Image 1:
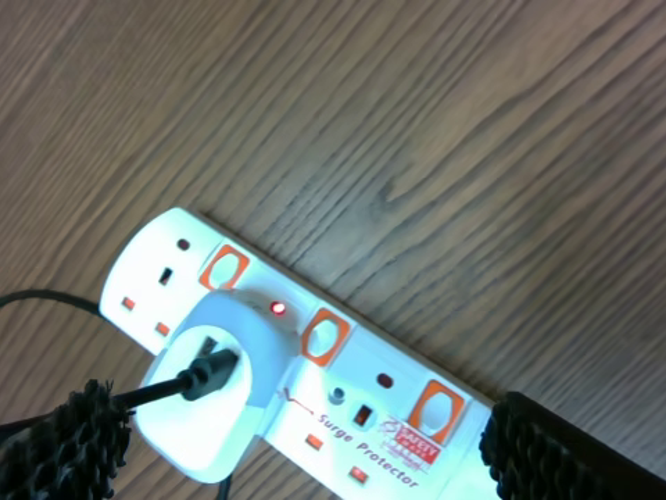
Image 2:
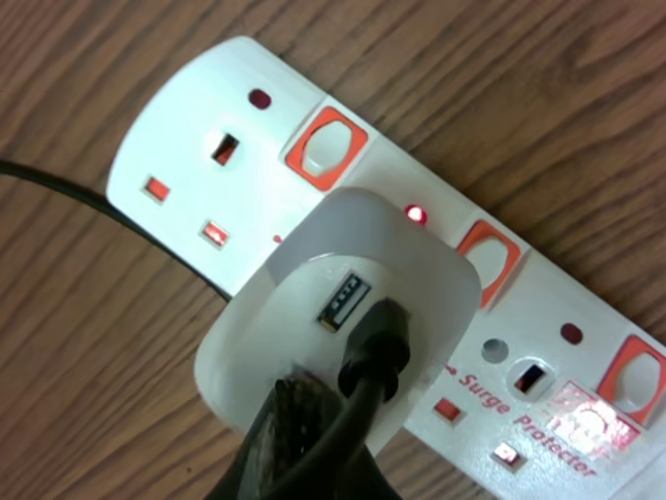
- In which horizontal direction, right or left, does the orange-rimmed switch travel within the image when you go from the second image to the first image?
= right
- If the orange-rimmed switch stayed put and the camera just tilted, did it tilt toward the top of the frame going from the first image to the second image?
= no
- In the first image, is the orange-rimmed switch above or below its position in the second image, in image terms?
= below
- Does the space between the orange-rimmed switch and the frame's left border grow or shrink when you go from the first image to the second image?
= shrink
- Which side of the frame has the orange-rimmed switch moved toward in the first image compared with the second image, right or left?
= right
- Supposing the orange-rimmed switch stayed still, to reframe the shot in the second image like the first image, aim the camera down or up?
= up
